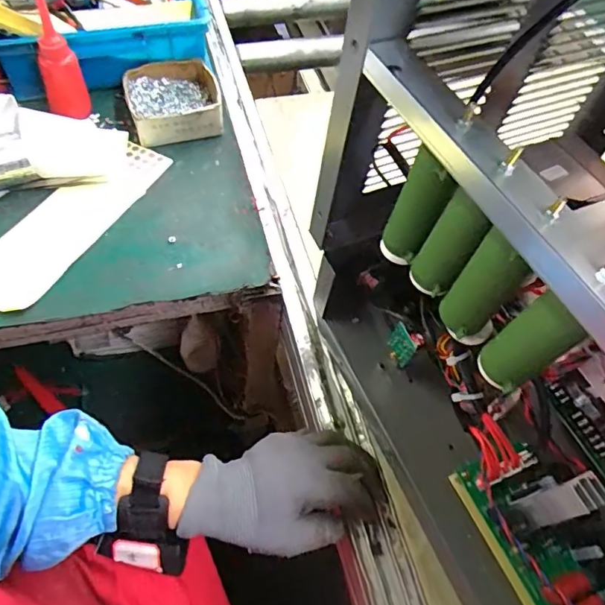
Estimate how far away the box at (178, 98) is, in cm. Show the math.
Edges: (128, 109), (220, 94)
Physical size ≈ 11.9 cm
Apparent size = √((220 − 128)² + (109 − 94)²) = 93 px
Focal length ≈ 500 px
Distance = focal length × physical size ÷ apparent size = 500 × 11.9 ÷ 93 = 64.0 cm
